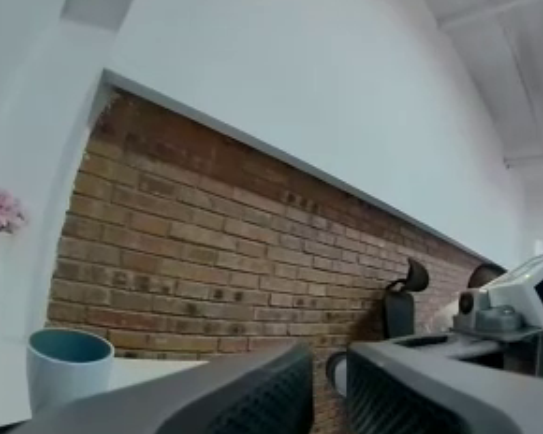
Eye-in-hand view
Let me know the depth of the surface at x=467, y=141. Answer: 193.0 centimetres
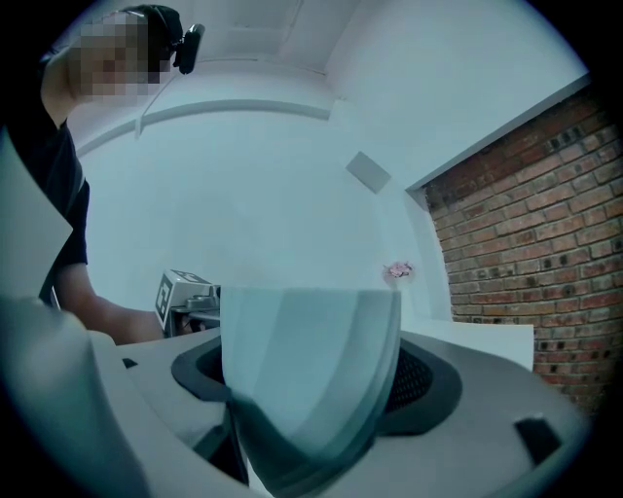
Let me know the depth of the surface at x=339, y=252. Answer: 62.9 centimetres
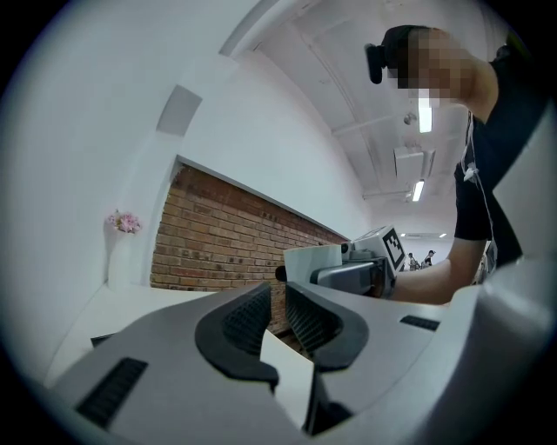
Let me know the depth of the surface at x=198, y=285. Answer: 72.5 centimetres
